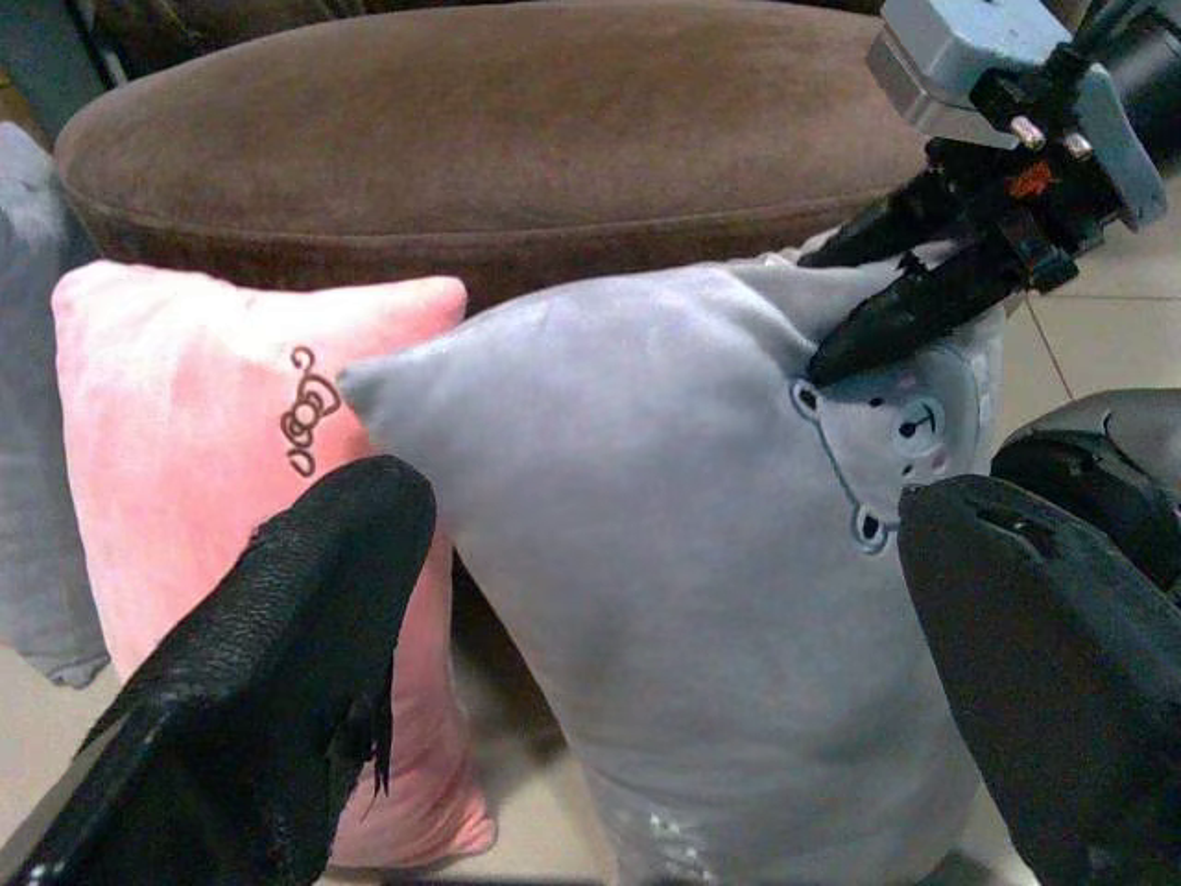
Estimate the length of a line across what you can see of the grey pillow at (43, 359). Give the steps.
Real span ≈ 43.1 cm
Edge pixels: (37, 147), (54, 680)
Span in pixels = √((54 − 37)² + (680 − 147)²) = 533 px
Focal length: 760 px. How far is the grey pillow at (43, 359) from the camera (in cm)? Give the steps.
Depth = focal length × real span ÷ span in pixels = 760 × 43.1 ÷ 533 = 61.5 cm
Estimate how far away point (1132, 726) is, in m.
0.06
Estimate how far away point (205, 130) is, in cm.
44.8
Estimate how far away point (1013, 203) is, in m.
0.24
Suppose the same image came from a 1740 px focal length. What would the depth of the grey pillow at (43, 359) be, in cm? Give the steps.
Depth = focal length × real span ÷ span in pixels = 1740 × 43.1 ÷ 533 = 140.7 cm
